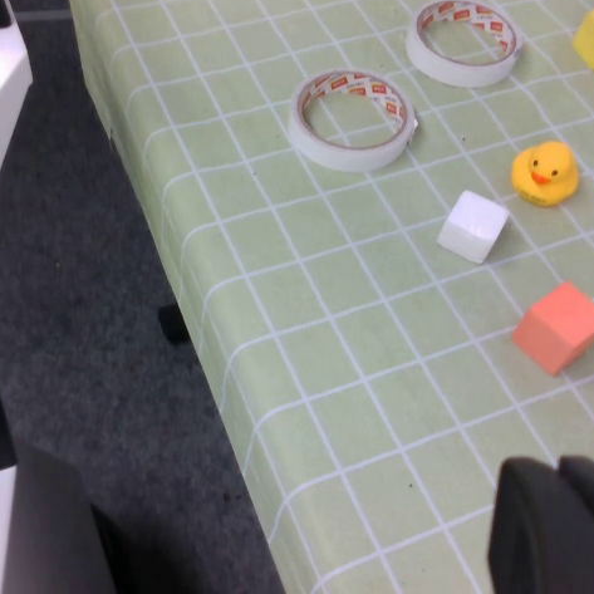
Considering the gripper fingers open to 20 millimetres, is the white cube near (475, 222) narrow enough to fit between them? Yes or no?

No

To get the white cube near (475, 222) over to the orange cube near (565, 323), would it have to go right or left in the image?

Right

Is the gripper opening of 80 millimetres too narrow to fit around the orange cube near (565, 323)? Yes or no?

No

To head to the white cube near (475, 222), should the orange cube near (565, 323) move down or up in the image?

Up

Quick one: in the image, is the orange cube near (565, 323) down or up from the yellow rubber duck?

Down

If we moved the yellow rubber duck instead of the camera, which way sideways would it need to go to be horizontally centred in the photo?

Left

